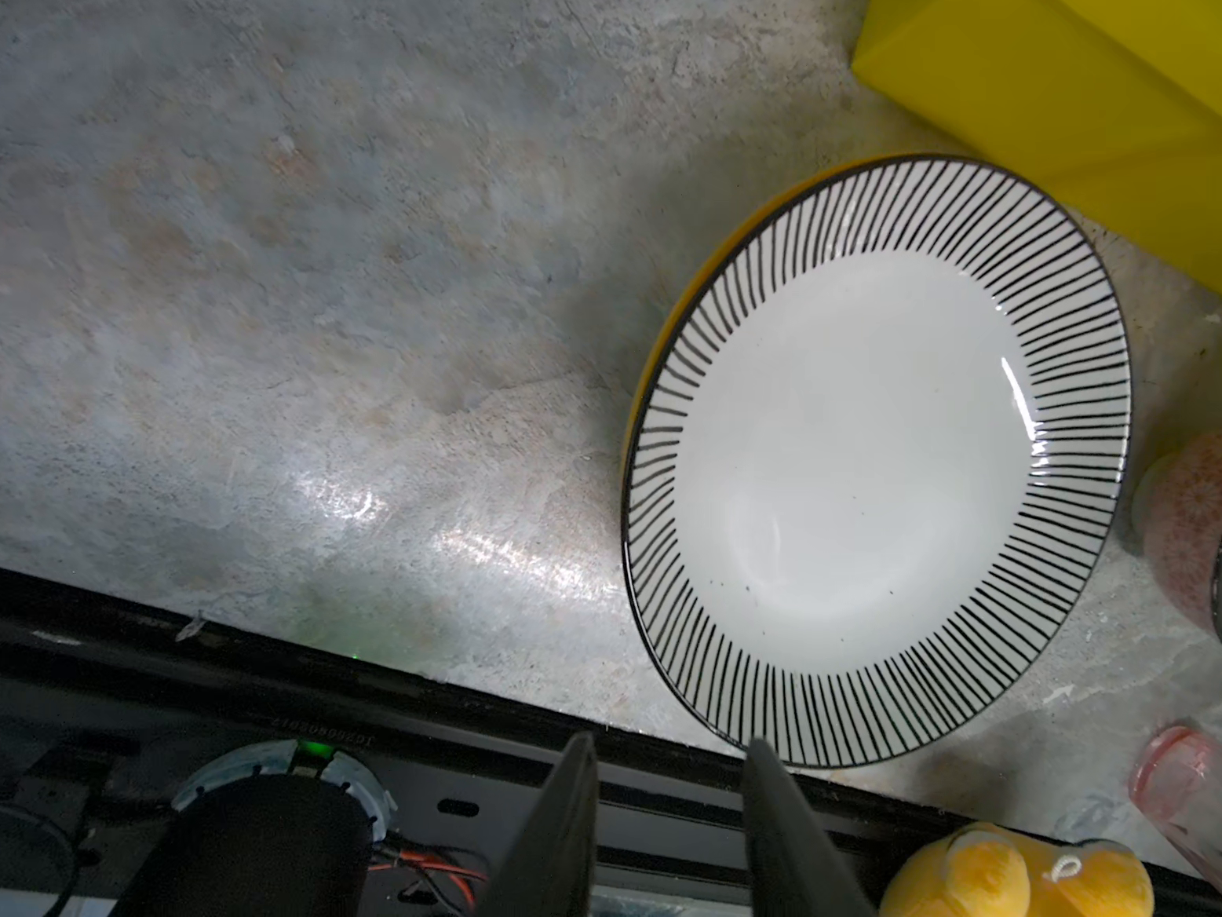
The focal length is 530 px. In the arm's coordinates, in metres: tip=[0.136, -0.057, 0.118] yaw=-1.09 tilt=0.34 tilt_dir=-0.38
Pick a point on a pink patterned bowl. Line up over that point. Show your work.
Pink patterned bowl: pixel (1186, 513)
Going straight down, the gripper lands at: (584, 526)
Gap right in the picture: about 0.263 m
Gap up in the picture: about -0.009 m, ignoring height (the point only appears above the landing spot because of the viewpoint)
Picture right, in the arm's axes = (cos(yaw), sin(yaw)) = (cos(-1.09), sin(-1.09)) = (0.462, -0.887)
Picture up, in the arm's axes = (-sin(yaw), cos(yaw)) = (0.887, 0.462)
Move = gap right * picture right + gap up * picture up = 0.263 * (0.462, -0.887) + (-0.009) * (0.887, 0.462) = (0.114, -0.237) m
Target = tip + move = (0.136, -0.057) + (0.114, -0.237) = (0.250, -0.294) m
Distance to move = sqrt(0.114^2 + (-0.237)^2) = 0.263 m
Lined up already (within 0.02 m)? 0.263 >= 0.02, so no
